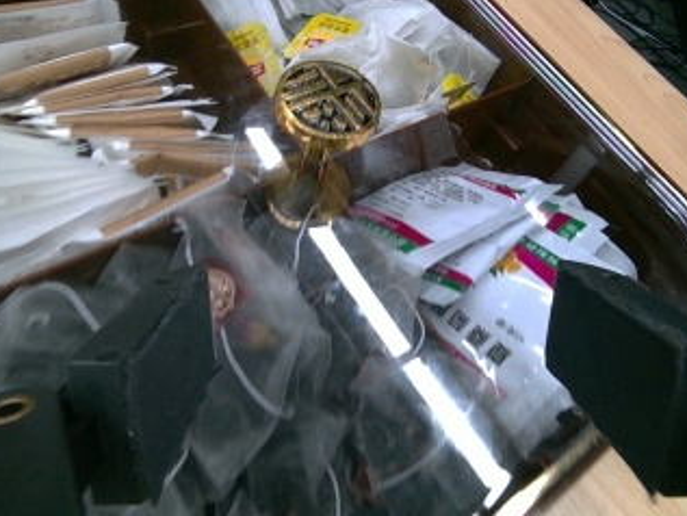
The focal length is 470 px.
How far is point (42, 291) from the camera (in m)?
0.128
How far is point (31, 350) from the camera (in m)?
0.121
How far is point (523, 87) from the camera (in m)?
0.219
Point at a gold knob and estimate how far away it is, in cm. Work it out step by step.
Position in the image: (328, 100)
Edge pixels: (321, 219), (329, 61)
Apparent size = sqrt((329 - 321)**2 + (219 - 61)**2) = 158 px
Actual size ~ 5.0 cm
Depth = focal length * actual size / apparent size = 470 * 5.0 / 158 = 14.9 cm
